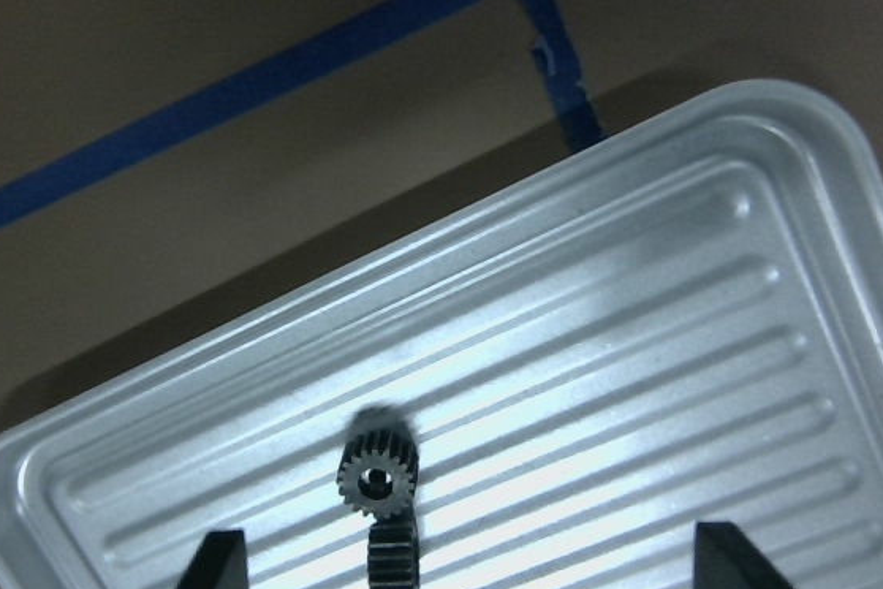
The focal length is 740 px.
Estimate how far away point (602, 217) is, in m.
0.186
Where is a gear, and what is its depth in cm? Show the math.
Location: (378, 472)
Endpoints: (365, 513), (393, 430)
Apparent span = √((393 − 365)² + (513 − 430)²) = 88 px
Actual span ≈ 2.3 cm
Distance = focal length × actual span / apparent span = 740 × 2.3 / 88 = 19.3 cm
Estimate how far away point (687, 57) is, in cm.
17.7
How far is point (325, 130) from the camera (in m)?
0.189
